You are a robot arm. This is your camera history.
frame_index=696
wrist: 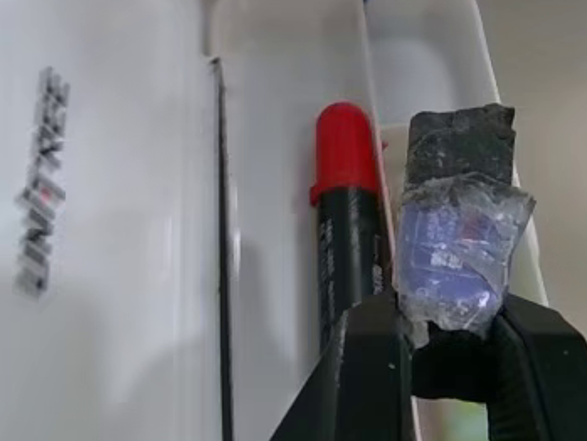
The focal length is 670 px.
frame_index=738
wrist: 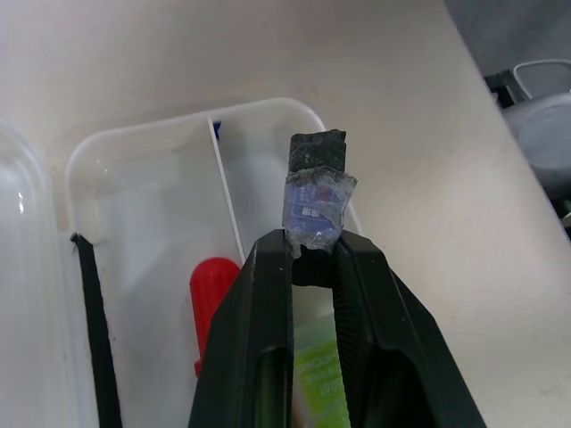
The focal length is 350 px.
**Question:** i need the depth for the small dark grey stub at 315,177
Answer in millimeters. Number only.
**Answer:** 92

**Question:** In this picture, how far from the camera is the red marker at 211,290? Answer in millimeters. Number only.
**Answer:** 105

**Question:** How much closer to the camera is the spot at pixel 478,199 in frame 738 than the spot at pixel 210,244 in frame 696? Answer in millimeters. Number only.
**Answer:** 61

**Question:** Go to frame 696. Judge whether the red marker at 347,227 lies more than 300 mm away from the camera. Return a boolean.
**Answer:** false

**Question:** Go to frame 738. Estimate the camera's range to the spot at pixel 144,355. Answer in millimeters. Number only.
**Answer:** 105

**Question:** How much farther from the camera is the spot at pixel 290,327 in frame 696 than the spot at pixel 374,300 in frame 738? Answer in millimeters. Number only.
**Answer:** 111

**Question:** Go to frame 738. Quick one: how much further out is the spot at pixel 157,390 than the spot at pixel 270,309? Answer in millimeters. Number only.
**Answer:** 39

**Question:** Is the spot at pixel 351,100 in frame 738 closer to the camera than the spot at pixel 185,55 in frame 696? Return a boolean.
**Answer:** true

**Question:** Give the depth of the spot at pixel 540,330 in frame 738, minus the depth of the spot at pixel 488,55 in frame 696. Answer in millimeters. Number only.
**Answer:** -88

